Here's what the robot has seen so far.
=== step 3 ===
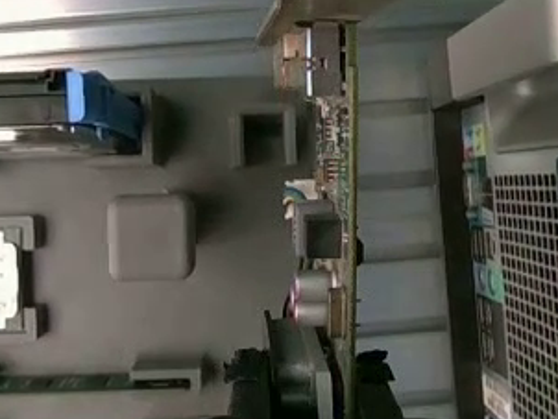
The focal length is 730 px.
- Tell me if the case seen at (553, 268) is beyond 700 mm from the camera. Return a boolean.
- False
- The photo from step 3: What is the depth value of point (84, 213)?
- 386 mm.
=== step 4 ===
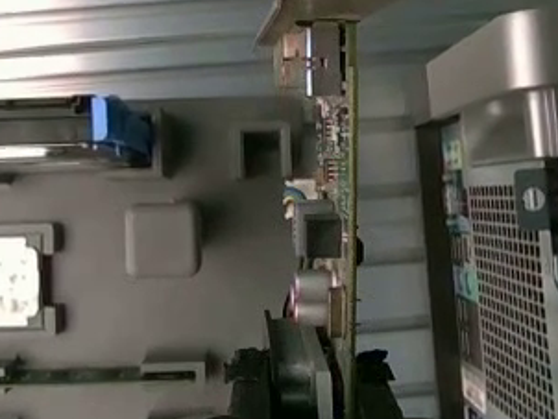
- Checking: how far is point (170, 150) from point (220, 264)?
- 73 mm.
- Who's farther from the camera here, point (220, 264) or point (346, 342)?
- Point (220, 264).
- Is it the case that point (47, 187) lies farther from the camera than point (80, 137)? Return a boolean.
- True
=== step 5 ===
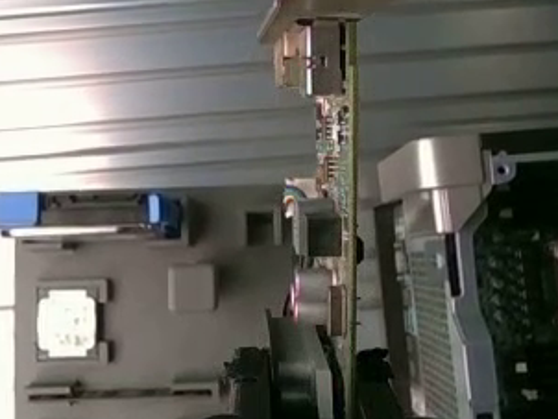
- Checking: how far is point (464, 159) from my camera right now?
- 422 mm.
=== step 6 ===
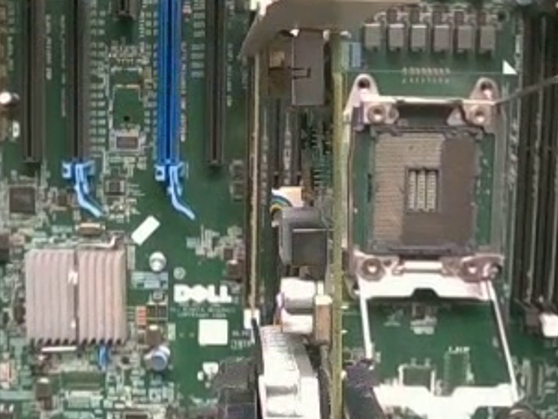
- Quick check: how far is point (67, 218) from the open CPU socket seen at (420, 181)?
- 162 mm.
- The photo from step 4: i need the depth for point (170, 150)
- 418 mm.
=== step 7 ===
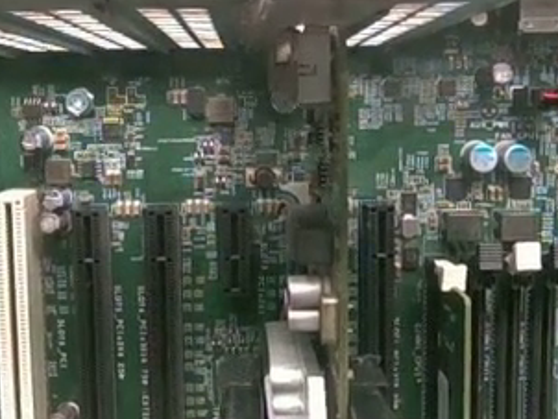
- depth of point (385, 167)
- 211 mm.
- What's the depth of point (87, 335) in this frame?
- 213 mm.
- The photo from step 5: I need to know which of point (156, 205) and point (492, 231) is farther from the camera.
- Point (492, 231).
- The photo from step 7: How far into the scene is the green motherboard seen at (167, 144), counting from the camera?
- 207 mm.
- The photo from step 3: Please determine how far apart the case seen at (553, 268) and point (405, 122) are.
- 135 mm.
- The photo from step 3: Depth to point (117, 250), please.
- 250 mm.
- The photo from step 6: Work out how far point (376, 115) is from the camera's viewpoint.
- 327 mm.
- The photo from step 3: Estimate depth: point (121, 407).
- 390 mm.
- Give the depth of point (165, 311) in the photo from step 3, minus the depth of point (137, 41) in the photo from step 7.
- 223 mm.
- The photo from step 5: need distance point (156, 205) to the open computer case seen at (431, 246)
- 167 mm.
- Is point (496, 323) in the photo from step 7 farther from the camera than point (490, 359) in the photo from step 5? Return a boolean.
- False
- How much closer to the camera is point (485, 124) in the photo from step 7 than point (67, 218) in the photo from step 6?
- 118 mm.
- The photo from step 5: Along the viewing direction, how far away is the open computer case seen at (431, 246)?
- 445 mm.
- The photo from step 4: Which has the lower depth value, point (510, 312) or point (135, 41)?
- Point (510, 312).
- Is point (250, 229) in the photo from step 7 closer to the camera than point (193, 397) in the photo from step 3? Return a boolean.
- True
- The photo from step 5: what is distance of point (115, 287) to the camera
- 571 mm.
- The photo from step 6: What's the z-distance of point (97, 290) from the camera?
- 329 mm.
